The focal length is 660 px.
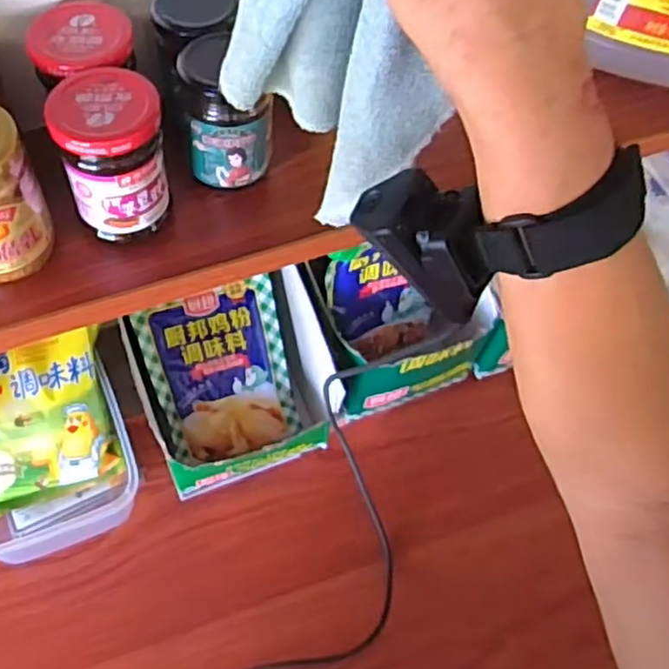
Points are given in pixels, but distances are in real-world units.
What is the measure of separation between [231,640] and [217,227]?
35.8 cm

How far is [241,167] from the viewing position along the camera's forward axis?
1.441 feet

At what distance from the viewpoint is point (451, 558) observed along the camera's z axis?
0.636 metres

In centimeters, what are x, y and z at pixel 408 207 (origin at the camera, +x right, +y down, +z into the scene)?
(2.8, -5.0, 27.5)

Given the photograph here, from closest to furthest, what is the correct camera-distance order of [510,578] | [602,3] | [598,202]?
[598,202] < [602,3] < [510,578]

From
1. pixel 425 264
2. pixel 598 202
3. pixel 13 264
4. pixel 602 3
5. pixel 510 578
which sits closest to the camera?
pixel 598 202

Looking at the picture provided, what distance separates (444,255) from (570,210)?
0.046 m

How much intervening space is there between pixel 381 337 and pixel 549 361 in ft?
1.219

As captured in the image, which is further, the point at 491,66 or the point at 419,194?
the point at 419,194

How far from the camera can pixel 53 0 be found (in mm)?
417

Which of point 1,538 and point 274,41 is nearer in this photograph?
point 274,41

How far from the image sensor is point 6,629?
54.1cm

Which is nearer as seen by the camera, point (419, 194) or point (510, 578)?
point (419, 194)

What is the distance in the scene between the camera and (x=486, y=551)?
634 millimetres

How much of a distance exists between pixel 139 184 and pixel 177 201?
66 millimetres

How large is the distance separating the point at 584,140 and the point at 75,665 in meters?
0.558

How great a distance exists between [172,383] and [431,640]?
33.2 centimetres

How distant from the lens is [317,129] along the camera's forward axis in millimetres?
332

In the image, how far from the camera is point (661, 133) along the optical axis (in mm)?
584

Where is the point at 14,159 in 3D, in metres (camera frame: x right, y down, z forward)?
(-0.177, -0.097, 0.350)

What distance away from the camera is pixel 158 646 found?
549mm

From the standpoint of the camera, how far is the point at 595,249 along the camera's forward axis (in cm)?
25.4

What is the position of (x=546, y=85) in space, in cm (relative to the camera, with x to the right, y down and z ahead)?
(6.7, -7.9, 23.1)
